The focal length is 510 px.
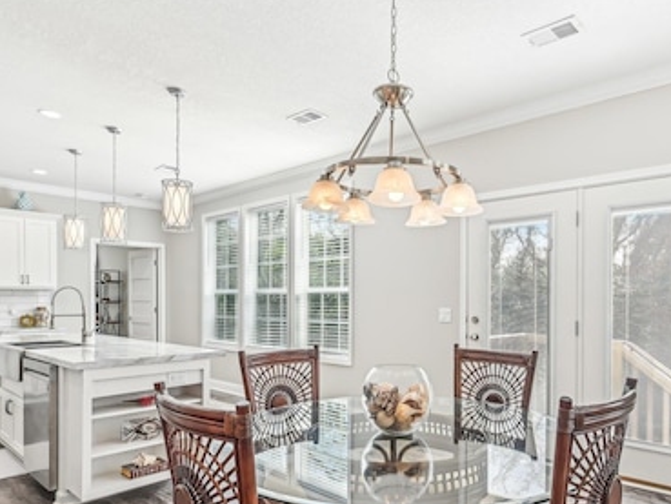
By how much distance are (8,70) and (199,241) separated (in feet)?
12.7

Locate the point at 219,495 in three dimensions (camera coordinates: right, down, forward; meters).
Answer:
(-0.28, 0.59, 1.22)

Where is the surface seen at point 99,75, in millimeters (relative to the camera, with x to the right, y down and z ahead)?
(-1534, -1141, 3716)

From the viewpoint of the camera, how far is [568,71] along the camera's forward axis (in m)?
3.30

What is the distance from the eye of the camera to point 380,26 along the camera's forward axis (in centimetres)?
291

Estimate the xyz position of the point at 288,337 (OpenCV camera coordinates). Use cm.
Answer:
(-52, 102, 599)

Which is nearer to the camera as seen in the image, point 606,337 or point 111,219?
point 606,337

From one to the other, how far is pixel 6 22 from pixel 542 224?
3495 millimetres

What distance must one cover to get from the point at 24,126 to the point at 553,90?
4364mm

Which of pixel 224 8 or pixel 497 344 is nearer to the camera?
pixel 224 8

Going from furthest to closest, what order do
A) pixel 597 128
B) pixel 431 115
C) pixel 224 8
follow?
1. pixel 431 115
2. pixel 597 128
3. pixel 224 8

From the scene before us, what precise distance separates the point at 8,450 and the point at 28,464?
87cm

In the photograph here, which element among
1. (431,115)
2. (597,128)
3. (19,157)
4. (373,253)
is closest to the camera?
(597,128)

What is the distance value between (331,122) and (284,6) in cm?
169

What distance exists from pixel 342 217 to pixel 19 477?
3203 millimetres

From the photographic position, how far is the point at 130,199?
7.79 meters

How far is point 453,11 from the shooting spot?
2.73 meters

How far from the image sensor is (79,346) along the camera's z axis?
4.07m

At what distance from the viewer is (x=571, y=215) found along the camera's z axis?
11.5 ft

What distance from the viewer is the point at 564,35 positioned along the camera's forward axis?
9.44ft

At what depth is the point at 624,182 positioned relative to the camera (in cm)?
328

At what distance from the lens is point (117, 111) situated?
4372mm

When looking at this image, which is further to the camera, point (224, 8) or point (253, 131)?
point (253, 131)
